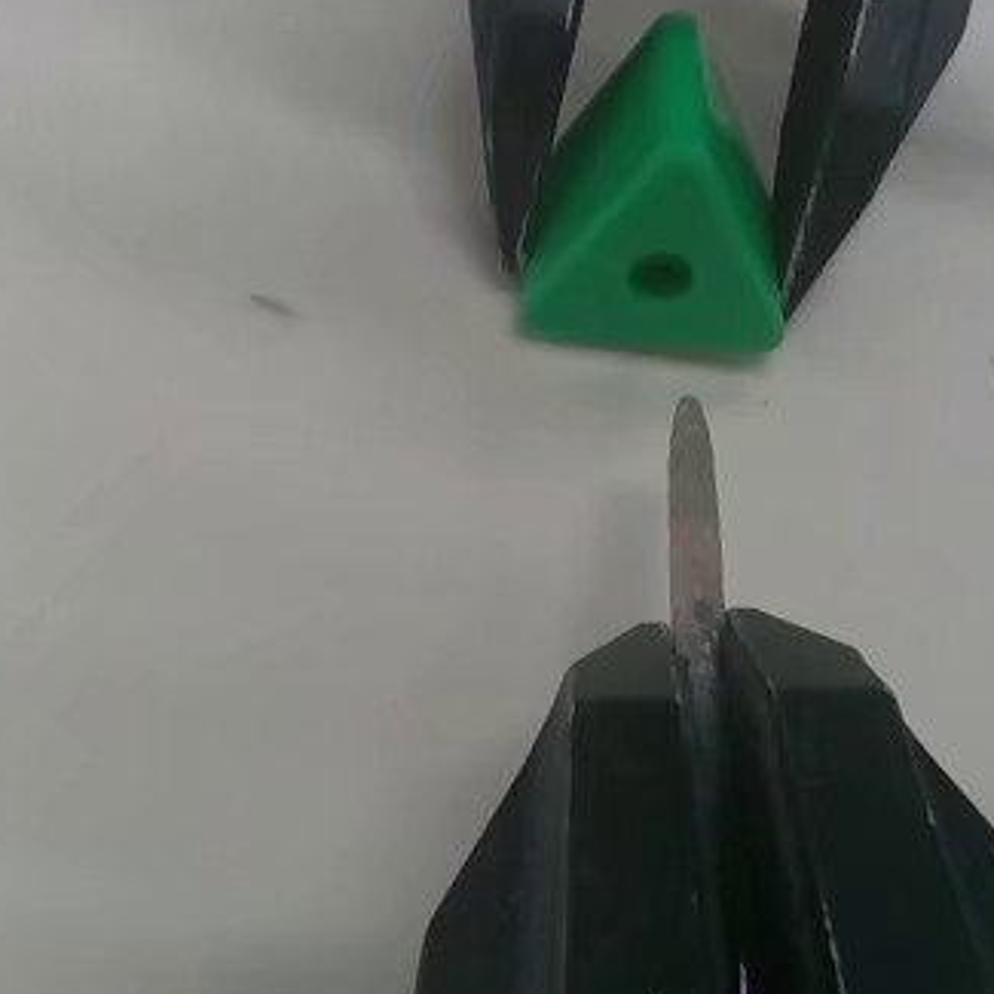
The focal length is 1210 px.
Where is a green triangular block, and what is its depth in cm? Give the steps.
Location: (656, 227)
Edge pixels: (648, 353), (669, 17)
Span in pixels = √((669 − 648)² + (353 − 17)²) = 337 px
Physical span ≈ 4.2 cm
Distance = focal length × physical span ÷ span in pixels = 1210 × 4.2 ÷ 337 = 15.1 cm
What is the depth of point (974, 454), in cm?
15.1
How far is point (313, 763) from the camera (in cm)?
11.6
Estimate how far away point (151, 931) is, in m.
0.106
